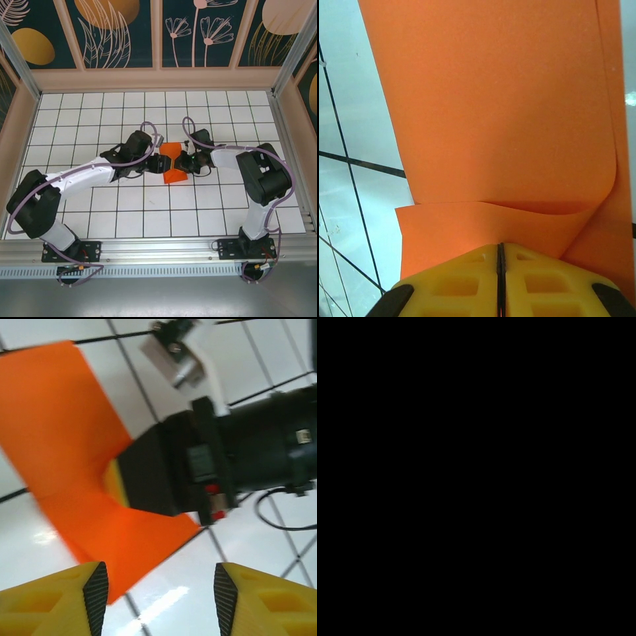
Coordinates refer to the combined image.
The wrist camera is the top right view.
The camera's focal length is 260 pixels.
Is the point at (503, 31) nearer than 2 in to the camera or not? Answer yes or no. No
Estimate how far the point at (413, 99) lies from the sheet near (497, 99) in the physical scene. Measure in inches. Digits only. 1.7
Measure the point at (383, 179) to the point at (404, 39), straight line. Measure in inches. Digits only. 3.0
Looking at this photo, what's the depth of the point at (487, 292)? Measure in inches. Digits only. 2.3
Where along the depth axis is the point at (404, 39), counting from the camera? Measure in inches. Digits only. 3.9
Depth check: which is nearer the camera, the point at (465, 86) or the point at (383, 179)? point at (465, 86)
